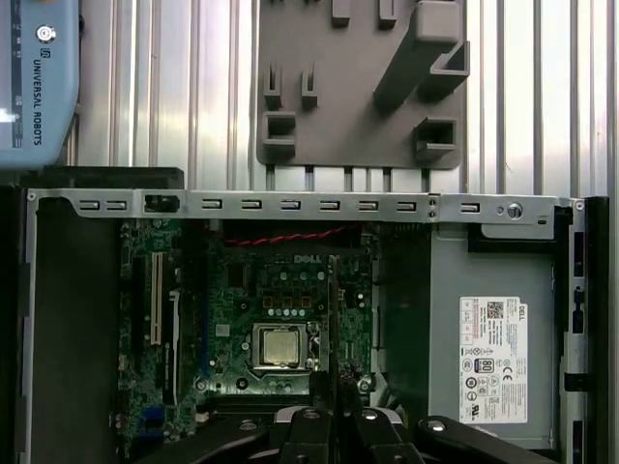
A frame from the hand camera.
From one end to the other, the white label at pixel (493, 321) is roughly 3 in.
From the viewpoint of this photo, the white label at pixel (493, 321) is 9 in away.
